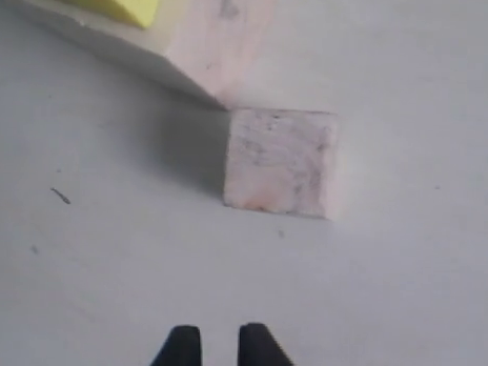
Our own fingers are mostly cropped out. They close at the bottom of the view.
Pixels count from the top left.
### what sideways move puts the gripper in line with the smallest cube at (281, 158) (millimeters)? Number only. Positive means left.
-25

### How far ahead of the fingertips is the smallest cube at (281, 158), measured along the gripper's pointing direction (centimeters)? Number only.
9.0

